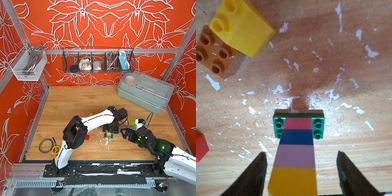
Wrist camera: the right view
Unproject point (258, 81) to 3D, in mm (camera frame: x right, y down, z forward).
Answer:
(-40, -18, 128)

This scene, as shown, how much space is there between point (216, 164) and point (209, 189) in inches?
3.10

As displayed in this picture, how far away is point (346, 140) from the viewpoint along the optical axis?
153mm

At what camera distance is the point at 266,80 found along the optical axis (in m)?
0.127

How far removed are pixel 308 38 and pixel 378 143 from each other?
16.3cm

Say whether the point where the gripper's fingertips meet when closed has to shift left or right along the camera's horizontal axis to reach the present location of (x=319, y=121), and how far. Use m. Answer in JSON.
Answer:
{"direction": "right", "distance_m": 0.026}

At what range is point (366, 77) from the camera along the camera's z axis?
116 millimetres

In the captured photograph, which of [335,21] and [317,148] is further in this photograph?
[317,148]

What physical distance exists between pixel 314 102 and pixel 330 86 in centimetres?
2.6

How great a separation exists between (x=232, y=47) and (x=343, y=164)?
0.124 meters

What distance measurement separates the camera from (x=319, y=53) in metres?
0.110

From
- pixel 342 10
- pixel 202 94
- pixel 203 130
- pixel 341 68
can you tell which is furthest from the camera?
pixel 203 130

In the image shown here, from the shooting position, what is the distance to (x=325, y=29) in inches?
3.97

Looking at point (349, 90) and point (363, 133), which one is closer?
point (349, 90)

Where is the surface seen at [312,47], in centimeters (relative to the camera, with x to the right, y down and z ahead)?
(1.9, -4.7, 10.8)

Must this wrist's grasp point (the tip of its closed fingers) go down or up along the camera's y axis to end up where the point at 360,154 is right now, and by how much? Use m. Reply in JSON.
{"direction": "down", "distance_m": 0.032}

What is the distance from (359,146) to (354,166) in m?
0.101

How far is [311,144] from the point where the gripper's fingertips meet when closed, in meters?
0.014

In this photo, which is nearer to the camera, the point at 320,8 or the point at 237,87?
the point at 320,8

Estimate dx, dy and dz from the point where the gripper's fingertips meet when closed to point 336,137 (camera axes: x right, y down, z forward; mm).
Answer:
(53, 4, 55)

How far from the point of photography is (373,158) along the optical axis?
0.162m

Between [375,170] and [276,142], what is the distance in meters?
0.165

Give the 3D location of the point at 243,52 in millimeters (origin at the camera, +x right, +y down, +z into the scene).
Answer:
(-44, -38, 98)

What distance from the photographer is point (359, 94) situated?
0.124 meters

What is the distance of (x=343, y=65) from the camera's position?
11.2 cm

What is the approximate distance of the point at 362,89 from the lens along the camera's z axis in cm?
12.1

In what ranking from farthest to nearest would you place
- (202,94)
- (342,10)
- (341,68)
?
1. (202,94)
2. (341,68)
3. (342,10)
